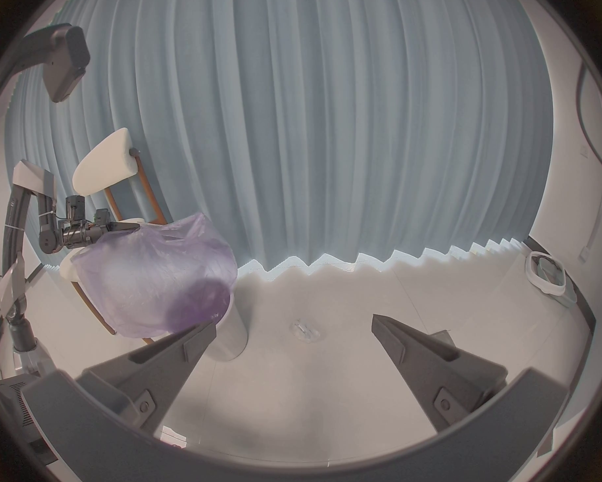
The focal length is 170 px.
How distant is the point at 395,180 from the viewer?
2.110 ft

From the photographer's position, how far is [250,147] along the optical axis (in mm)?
545

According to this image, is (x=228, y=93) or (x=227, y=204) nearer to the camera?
(x=228, y=93)

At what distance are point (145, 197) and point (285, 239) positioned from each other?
2.343ft

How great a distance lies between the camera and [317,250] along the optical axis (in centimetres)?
87.0

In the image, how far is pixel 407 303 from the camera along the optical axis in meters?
0.657

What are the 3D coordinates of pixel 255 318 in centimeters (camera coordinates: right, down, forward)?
(-18.6, 31.9, 65.8)

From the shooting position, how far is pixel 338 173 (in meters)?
0.645

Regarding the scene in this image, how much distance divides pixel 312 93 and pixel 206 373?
3.368 ft

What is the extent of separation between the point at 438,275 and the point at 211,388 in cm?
112.2

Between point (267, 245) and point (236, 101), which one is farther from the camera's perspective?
point (267, 245)

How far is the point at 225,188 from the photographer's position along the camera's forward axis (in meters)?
0.657

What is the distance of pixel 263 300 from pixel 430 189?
0.915m

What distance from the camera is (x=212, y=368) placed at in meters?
0.477

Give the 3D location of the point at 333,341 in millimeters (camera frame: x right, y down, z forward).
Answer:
(120, 361, 563)

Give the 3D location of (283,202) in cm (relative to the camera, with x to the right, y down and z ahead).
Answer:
(-7.5, -17.0, 74.5)

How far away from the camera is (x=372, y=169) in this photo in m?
0.621

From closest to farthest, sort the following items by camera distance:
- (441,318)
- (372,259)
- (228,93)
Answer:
(228,93)
(441,318)
(372,259)

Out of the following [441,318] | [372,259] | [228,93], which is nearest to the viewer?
[228,93]

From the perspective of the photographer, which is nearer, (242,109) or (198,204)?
(242,109)

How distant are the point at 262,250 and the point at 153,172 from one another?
0.594 metres

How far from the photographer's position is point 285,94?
470 millimetres

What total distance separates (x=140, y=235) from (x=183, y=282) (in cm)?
15.2
